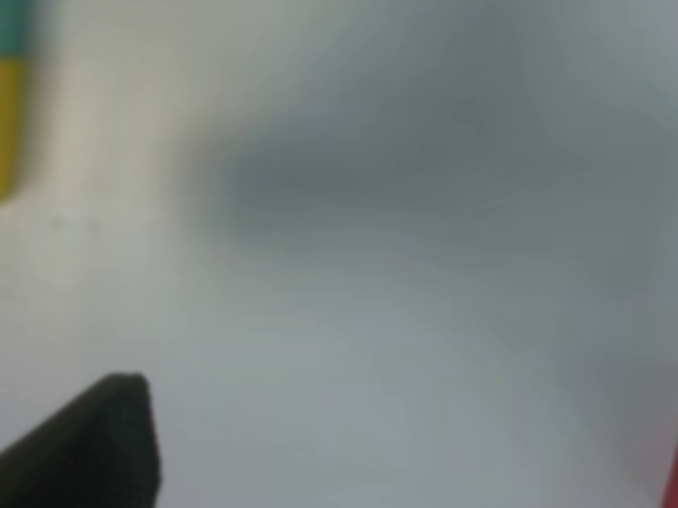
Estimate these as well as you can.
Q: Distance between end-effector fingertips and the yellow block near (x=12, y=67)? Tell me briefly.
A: Distance from the claw tips to the yellow block near (x=12, y=67) is estimated at 141 millimeters.
